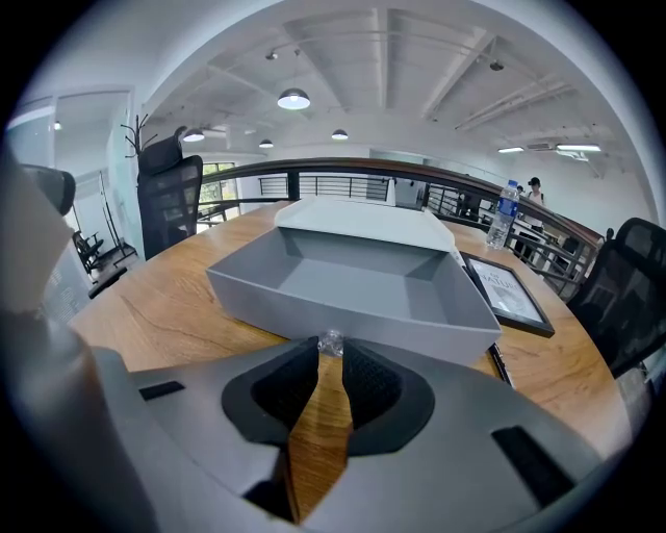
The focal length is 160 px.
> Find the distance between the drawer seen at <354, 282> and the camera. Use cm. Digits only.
20
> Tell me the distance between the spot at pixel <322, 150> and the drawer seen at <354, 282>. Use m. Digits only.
6.50
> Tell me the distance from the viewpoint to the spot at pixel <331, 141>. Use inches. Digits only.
190
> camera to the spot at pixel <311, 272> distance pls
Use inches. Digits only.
8
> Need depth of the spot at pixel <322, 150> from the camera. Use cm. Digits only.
511
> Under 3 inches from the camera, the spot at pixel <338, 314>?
No.
